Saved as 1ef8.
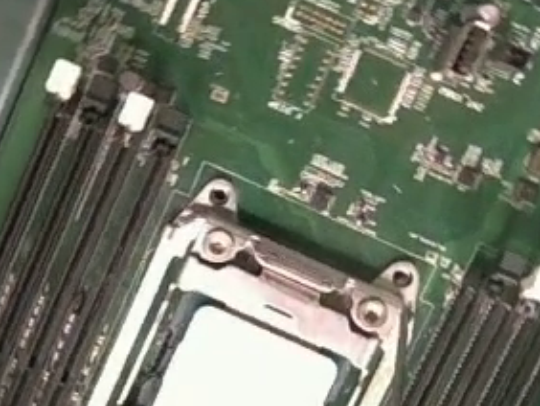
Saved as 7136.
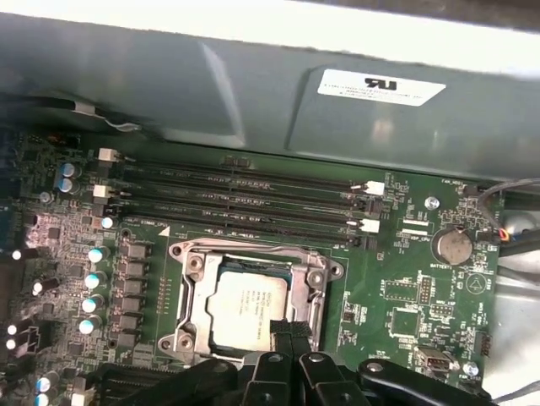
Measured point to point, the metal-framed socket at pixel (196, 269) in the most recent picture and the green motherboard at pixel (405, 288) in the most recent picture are 12.5cm apart.
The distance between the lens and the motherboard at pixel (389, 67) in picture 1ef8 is 21.5cm.
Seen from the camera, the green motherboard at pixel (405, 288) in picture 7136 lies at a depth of 20.0cm.
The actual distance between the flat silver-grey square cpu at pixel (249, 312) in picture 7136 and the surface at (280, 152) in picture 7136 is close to 9.4cm.
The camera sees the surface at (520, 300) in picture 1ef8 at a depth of 21.7cm.
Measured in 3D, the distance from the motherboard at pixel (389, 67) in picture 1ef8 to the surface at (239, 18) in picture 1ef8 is 4.4cm.
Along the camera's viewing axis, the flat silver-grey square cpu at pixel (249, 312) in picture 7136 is 19.2cm out.
